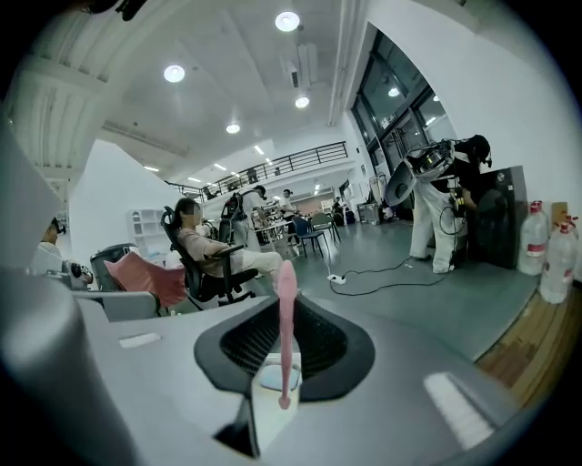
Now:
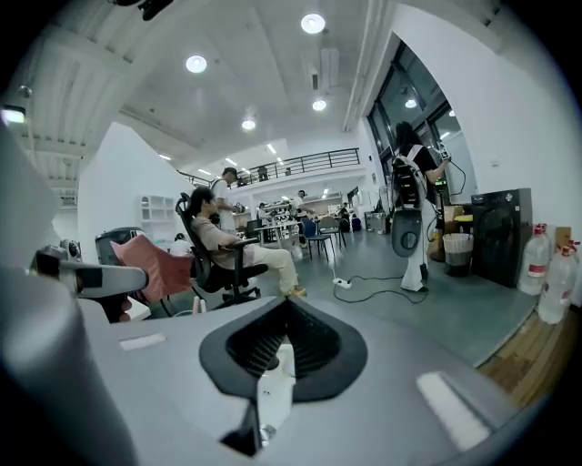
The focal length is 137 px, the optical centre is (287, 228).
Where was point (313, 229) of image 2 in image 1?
[305, 227]
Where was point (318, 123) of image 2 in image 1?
[303, 120]
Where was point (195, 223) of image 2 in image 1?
[180, 235]
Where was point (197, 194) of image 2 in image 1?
[179, 206]
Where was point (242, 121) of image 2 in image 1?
[226, 126]
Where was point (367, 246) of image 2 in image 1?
[363, 238]
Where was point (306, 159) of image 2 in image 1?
[293, 157]
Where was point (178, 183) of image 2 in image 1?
[167, 194]
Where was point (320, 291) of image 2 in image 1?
[318, 288]
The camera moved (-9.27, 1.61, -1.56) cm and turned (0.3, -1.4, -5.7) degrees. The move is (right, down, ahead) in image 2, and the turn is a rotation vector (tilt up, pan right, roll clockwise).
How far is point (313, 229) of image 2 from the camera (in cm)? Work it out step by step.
Match in image 1: (305, 227)
Lens distortion: small
With the camera's turn undone = (305, 227) rotated by (-0.3, 1.4, 5.7) degrees = (308, 230)
Shift in x = 308 - 313 = -5 px, too small to triangulate
Estimated depth ≈ 275.7 cm
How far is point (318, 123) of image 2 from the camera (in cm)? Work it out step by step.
Match in image 1: (303, 120)
Lens distortion: too large to triangulate
Estimated depth ≈ 524.0 cm
